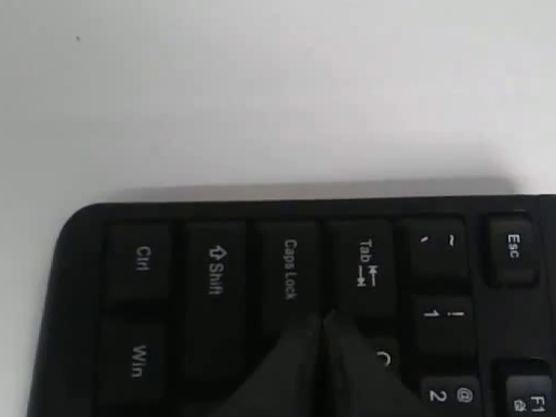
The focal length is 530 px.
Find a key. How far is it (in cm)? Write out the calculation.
Pixel: (363, 243)
Edge pixels: (360, 220), (367, 317)
Apparent span = sqrt((367 - 360)^2 + (317 - 220)^2) = 97 px
Real span ≈ 2.5 cm
Distance from the camera = focal length * real span / apparent span = 530 * 2.5 / 97 = 13.7 cm
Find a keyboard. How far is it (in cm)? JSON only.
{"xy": [171, 297], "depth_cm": 13.4}
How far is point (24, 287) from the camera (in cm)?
15.1
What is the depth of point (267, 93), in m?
0.166
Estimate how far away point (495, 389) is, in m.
0.130
